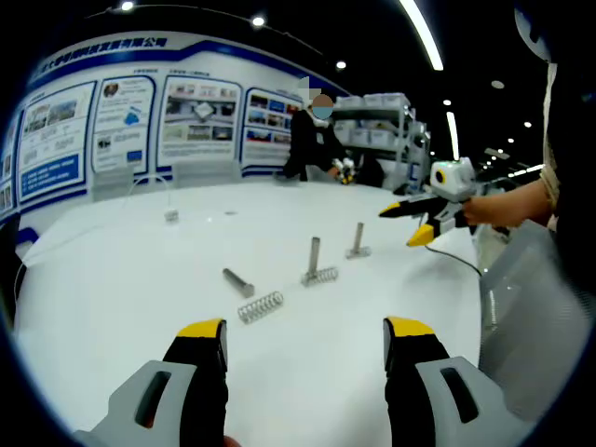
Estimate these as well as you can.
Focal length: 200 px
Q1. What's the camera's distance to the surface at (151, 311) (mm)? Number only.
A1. 158

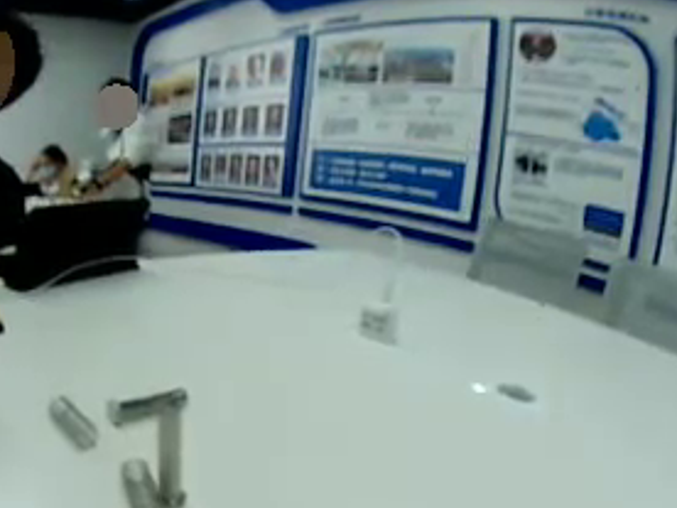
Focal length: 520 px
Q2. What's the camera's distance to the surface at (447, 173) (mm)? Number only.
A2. 2466

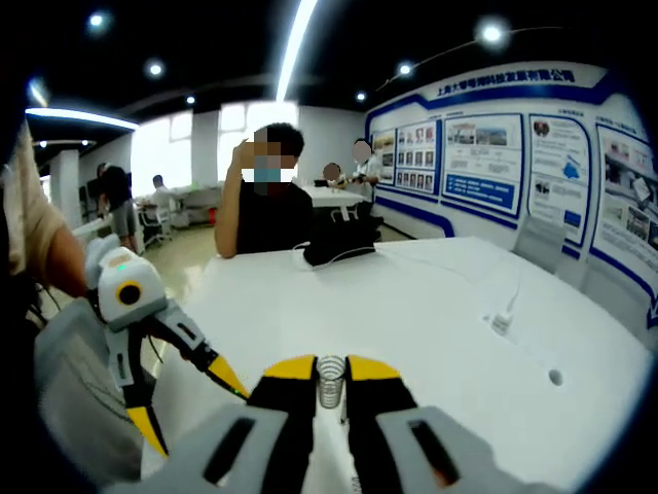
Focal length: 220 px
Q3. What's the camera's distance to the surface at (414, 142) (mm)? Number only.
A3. 2804

